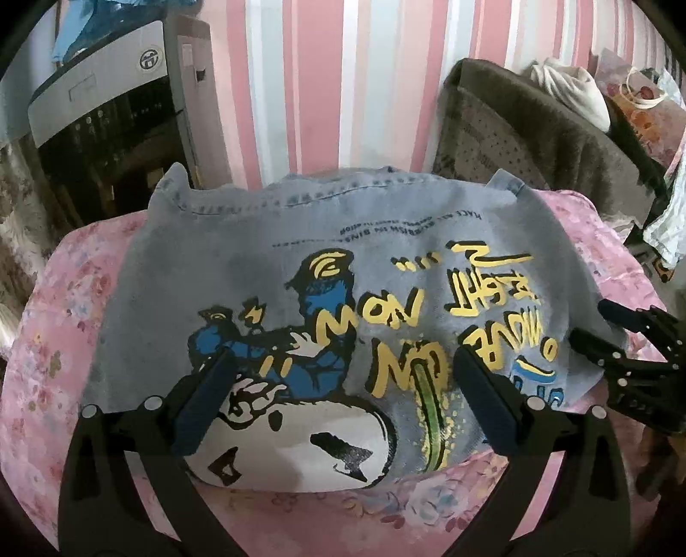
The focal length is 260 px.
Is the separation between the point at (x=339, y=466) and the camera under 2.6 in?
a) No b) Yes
a)
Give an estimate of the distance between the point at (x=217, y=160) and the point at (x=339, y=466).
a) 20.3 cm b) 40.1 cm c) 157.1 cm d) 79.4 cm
d)
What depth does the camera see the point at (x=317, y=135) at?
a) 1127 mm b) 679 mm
b)
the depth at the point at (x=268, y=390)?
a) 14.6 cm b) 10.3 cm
b)
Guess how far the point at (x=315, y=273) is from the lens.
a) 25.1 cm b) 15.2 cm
b)
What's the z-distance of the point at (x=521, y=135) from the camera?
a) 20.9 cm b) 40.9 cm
b)
